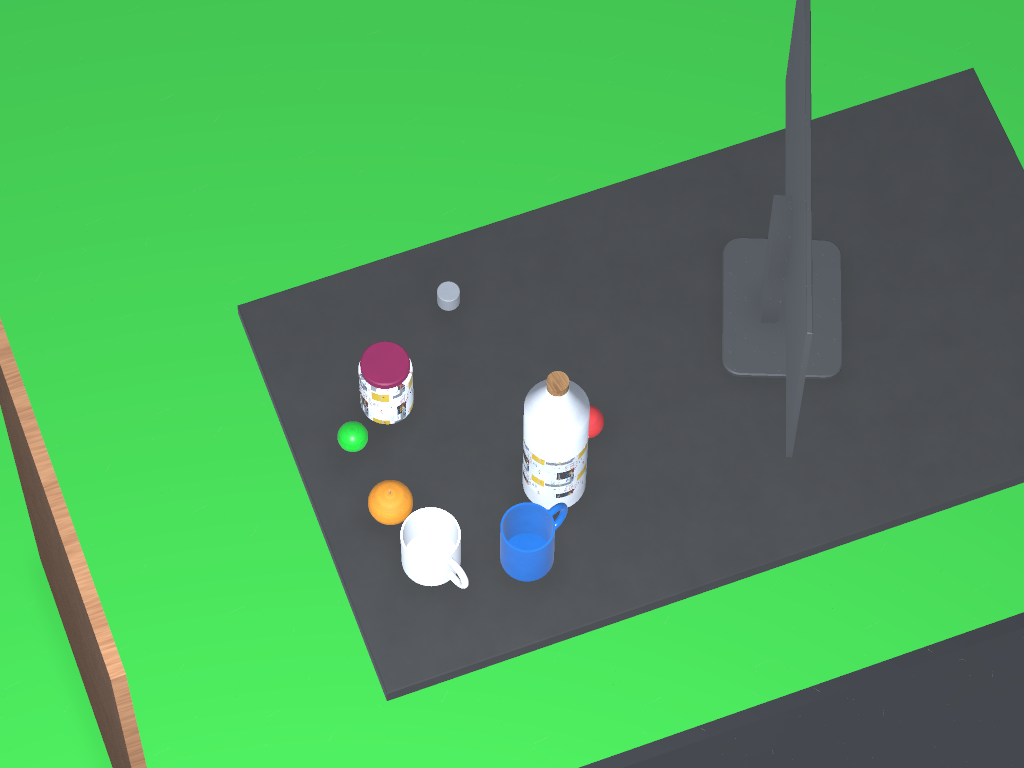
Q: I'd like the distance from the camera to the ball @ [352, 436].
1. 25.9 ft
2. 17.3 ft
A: 2
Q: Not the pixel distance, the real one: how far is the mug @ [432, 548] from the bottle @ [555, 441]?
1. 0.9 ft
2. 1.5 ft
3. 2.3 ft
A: 1
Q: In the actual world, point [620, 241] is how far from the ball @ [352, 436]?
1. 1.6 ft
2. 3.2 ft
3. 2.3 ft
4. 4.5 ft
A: 1
